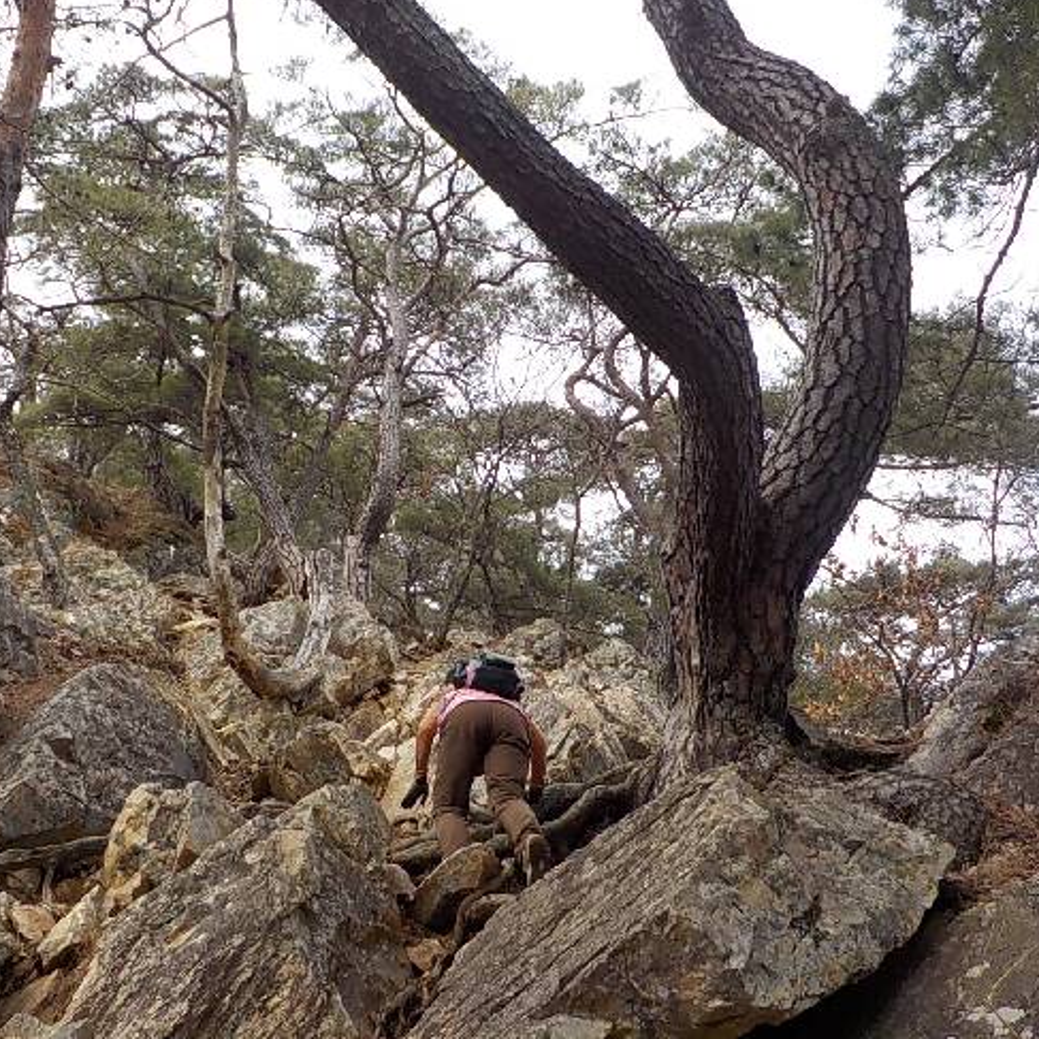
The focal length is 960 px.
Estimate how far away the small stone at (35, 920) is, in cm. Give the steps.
Edges: (12, 904), (47, 933)
Actual size: about 18.3 cm
Apparent size = sqrt((47 - 12)^2 + (933 - 904)^2) = 45 px
Depth = focal length * actual size / apparent size = 960 * 18.3 / 45 = 390.4 cm
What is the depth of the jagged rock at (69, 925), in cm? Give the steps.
Edges: (38, 960), (105, 895)
Actual size: about 34.8 cm
Apparent size = sqrt((105 - 38)^2 + (960 - 895)^2) = 93 px
Depth = focal length * actual size / apparent size = 960 * 34.8 / 93 = 359.2 cm
